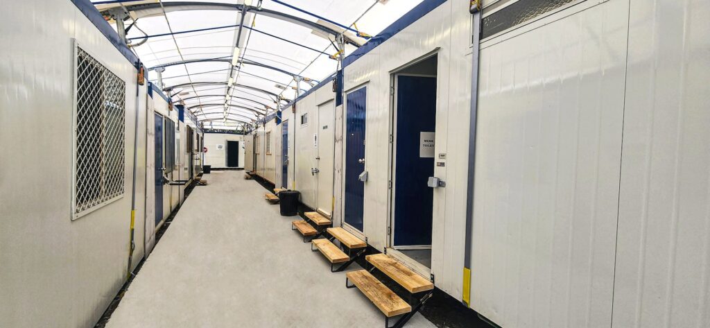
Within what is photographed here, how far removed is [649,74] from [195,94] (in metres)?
11.5

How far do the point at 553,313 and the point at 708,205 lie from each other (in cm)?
92

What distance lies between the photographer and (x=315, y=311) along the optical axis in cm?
265

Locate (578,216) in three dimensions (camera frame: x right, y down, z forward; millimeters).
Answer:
(1226, 285, 1621)

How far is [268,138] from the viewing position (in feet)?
36.0

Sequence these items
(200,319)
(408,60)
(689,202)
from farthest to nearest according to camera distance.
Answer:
(408,60) → (200,319) → (689,202)

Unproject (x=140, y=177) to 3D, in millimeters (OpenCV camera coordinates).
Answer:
(-2584, 167, 3559)

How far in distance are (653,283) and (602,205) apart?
0.38 meters

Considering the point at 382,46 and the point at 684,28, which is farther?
the point at 382,46

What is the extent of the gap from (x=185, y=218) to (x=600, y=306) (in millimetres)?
6588

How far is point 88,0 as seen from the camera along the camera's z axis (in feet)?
7.11

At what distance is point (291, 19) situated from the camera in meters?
4.82

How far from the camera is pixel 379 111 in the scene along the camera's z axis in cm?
357

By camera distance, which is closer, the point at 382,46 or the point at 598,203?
the point at 598,203

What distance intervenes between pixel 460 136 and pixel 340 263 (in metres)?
2.38

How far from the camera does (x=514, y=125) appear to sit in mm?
1975

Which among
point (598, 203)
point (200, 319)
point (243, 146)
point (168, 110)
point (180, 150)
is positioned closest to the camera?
point (598, 203)

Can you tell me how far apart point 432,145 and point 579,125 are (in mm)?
1953

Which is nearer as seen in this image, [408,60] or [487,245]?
[487,245]

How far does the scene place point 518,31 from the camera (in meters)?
1.96

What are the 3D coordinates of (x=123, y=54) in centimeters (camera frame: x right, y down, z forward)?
(-234, -111, 299)

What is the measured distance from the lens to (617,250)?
146 centimetres

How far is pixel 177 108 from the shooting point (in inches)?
288
